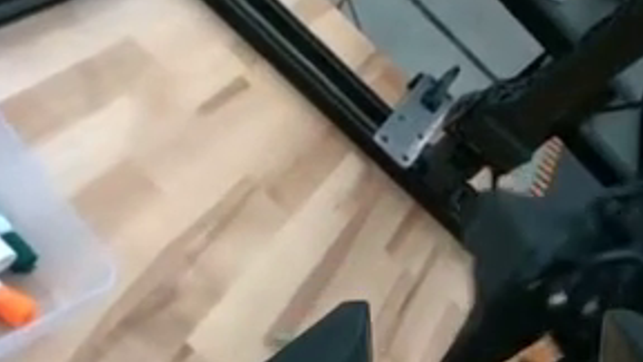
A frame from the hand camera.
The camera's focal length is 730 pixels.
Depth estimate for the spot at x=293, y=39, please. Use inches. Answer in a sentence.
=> From the viewpoint of this photo, the spot at x=293, y=39 is 31.4 in away.
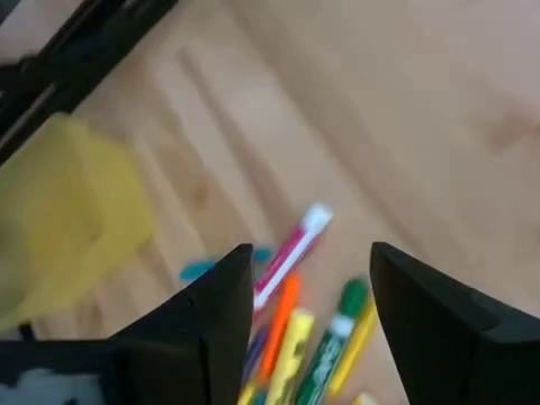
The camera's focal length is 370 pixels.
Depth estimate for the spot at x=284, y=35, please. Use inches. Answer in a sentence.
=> From the viewpoint of this photo, the spot at x=284, y=35 is 12.3 in away.
